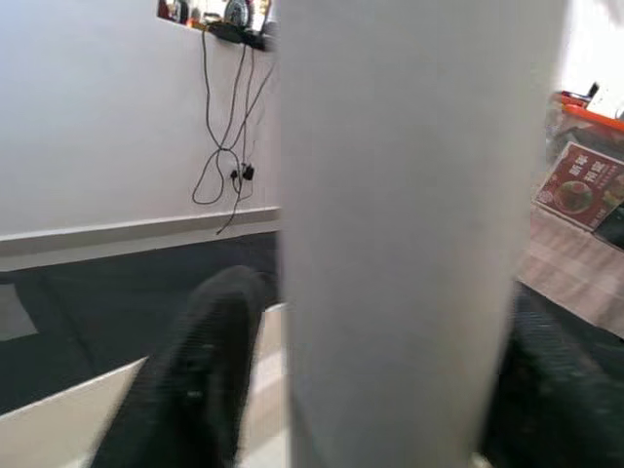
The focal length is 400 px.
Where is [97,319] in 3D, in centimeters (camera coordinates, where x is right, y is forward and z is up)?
(-14.8, 27.9, -6.1)

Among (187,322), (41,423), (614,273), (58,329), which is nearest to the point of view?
(187,322)

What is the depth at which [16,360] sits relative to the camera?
235 mm

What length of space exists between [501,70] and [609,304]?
1.23 meters

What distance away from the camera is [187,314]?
7.3cm

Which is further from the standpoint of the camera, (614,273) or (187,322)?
(614,273)

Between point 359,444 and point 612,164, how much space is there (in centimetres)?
121.5

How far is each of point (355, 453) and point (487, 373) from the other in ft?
0.08

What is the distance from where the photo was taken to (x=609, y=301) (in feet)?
3.29

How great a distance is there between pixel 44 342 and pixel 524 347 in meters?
0.28

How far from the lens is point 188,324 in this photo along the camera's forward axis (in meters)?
0.07

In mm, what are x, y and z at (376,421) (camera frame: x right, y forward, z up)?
(11, 61, -29)

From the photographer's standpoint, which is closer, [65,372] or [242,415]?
[242,415]

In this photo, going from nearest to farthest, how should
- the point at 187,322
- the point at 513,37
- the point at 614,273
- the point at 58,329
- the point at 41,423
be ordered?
the point at 513,37
the point at 187,322
the point at 41,423
the point at 58,329
the point at 614,273

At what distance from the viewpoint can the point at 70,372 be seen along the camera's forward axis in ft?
0.78

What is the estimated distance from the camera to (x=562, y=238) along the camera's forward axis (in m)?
1.06

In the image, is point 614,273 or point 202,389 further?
point 614,273

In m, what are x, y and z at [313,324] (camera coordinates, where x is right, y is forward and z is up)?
(0.001, 0.061, -0.014)

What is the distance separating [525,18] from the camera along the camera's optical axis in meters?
0.04

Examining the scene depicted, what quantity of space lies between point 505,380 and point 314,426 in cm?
3.2

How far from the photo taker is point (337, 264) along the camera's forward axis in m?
0.06

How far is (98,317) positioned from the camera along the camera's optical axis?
0.28 m

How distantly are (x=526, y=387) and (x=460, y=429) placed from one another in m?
0.01
